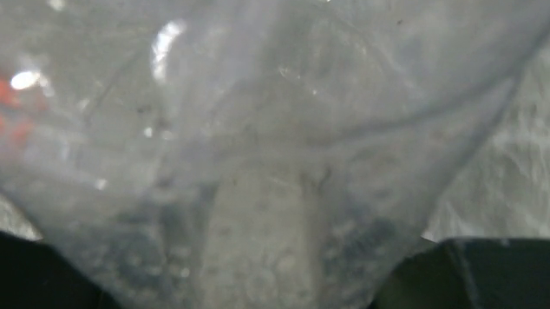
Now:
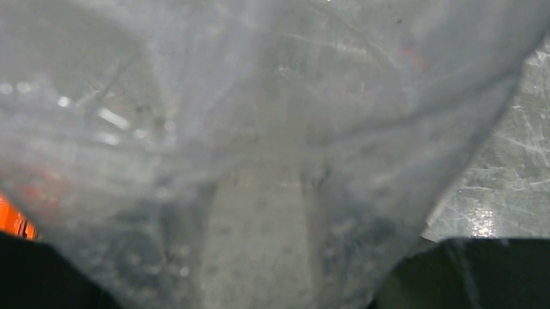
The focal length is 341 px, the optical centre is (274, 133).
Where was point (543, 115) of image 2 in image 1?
out of view
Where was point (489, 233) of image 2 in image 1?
hidden
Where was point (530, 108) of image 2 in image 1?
out of view
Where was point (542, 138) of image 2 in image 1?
out of view
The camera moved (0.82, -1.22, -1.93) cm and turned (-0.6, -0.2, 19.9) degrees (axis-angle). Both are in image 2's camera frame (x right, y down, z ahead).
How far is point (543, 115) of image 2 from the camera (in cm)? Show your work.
Same point in image 1: out of view, so can't triangulate
Depth by eye ≈ 24.5 cm
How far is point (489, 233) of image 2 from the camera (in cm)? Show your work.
Same point in image 1: hidden, so can't triangulate
Depth by eye ≈ 24.6 cm
